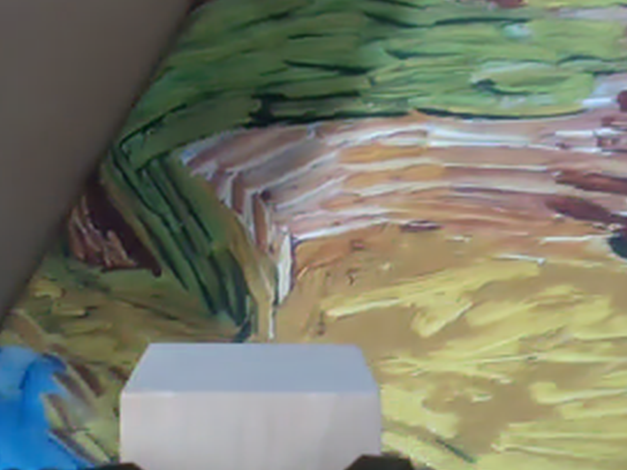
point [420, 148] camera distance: 20.2 inches
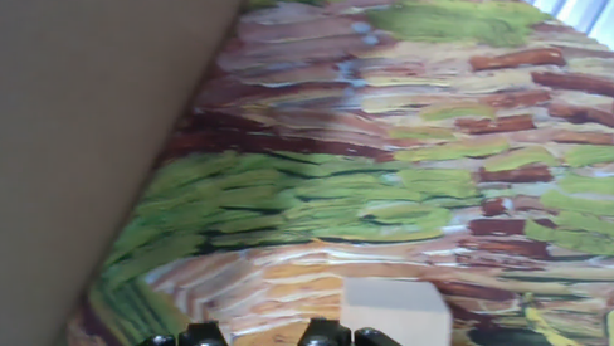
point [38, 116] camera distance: 11.0 inches
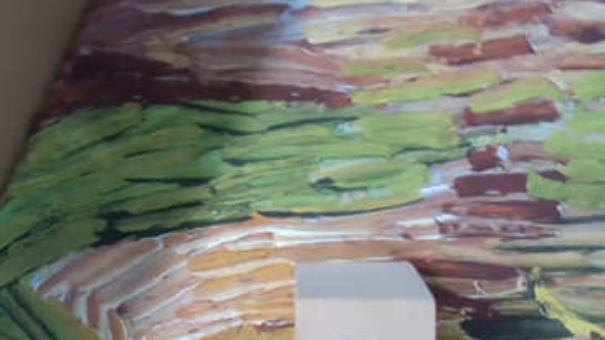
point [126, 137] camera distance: 14.2 inches
